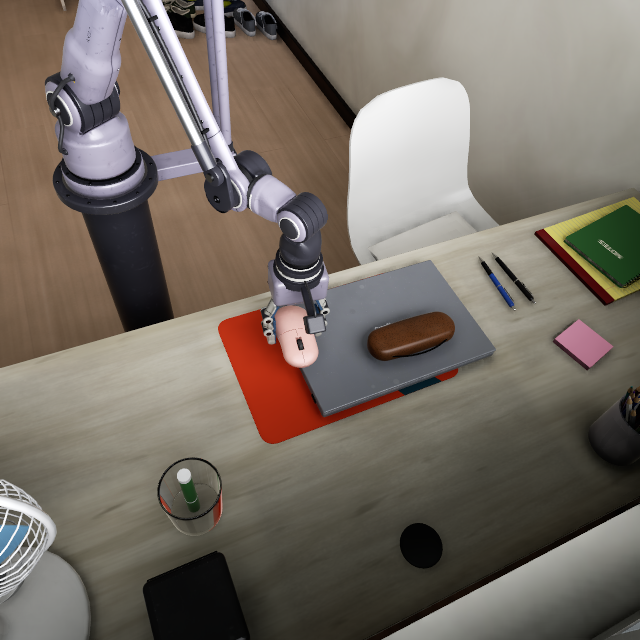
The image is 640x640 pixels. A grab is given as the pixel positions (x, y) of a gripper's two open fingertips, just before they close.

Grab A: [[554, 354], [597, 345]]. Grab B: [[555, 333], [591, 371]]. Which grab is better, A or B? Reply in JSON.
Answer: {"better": "B", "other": "finger_hits_object"}

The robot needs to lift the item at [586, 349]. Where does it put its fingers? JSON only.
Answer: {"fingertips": [[567, 323], [605, 359]]}

